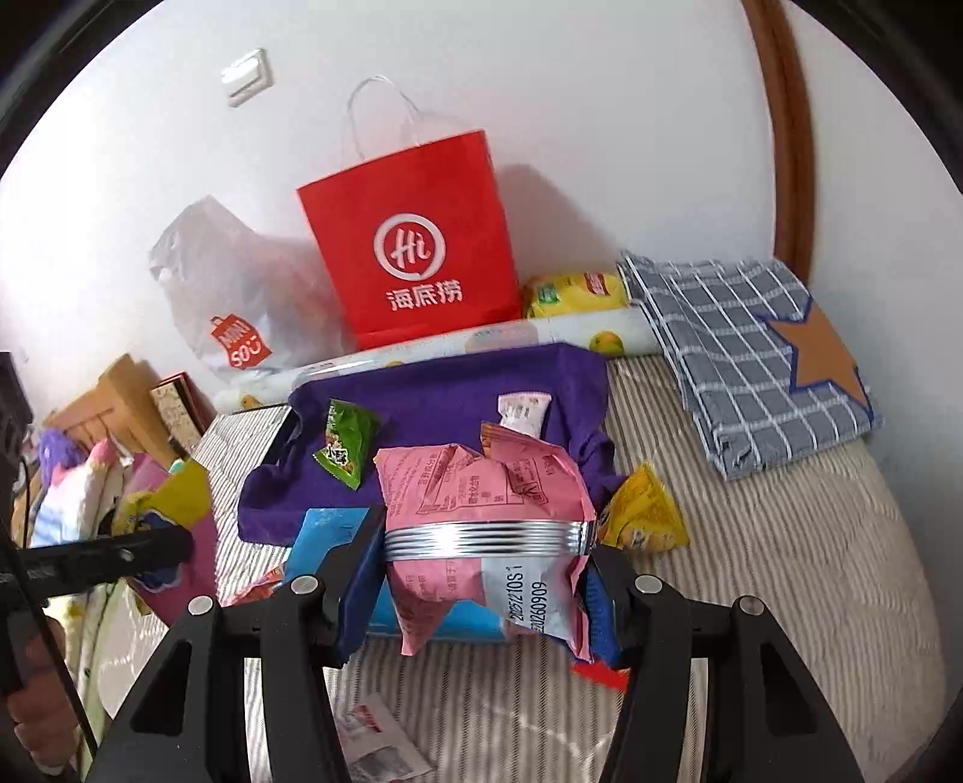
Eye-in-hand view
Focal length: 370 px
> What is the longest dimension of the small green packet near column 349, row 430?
7.5 centimetres
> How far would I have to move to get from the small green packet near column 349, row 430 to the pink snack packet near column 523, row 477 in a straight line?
27.7 centimetres
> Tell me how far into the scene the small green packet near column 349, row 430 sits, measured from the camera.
34.5 centimetres
